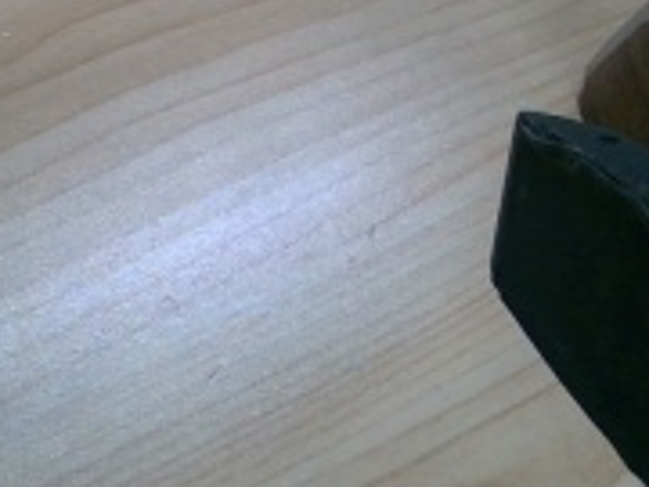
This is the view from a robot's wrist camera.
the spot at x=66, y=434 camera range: 0.13 metres
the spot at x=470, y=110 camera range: 0.20 metres
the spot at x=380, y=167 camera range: 0.19 metres
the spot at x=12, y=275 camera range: 0.14 metres
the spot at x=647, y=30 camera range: 0.20 metres
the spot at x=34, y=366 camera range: 0.14 metres
